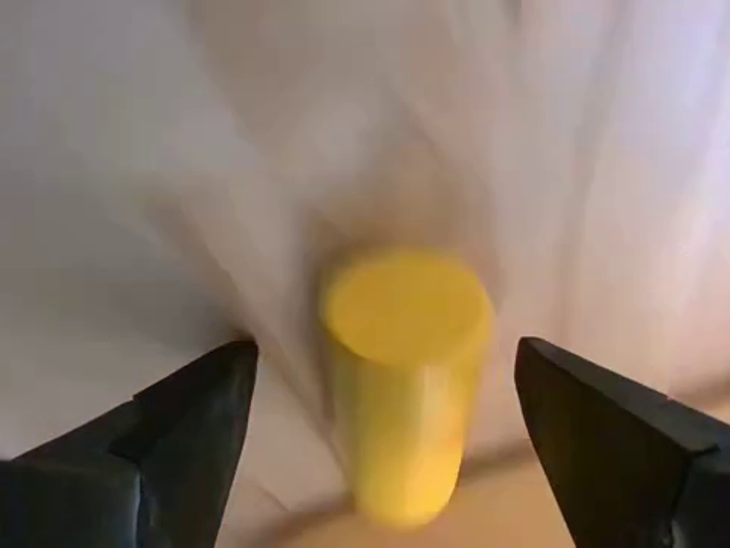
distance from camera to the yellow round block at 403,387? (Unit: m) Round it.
Approx. 0.09 m
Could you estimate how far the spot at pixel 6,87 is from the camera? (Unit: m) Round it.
Approx. 0.06 m
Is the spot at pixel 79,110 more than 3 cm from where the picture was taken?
Yes
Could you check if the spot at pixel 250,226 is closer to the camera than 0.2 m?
Yes
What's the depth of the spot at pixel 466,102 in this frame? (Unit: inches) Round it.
Approx. 3 in
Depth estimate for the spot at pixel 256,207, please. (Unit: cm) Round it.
Approx. 8 cm
